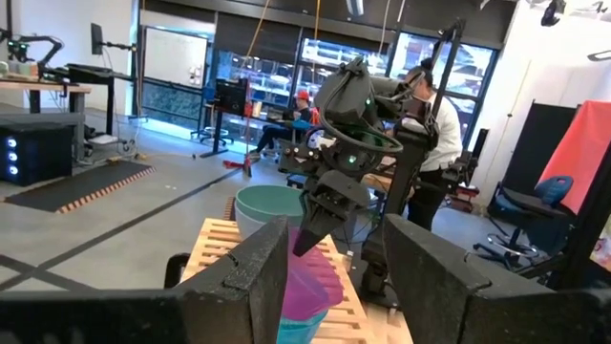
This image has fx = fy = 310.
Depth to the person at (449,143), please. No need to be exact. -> 2.1 metres
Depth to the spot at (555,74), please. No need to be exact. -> 4.6 metres
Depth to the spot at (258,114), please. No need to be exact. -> 4.5 metres
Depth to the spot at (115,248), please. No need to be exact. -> 2.1 metres
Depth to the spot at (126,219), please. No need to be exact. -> 2.5 metres
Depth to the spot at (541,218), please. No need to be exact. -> 3.2 metres
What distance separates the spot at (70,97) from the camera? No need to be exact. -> 3.4 metres
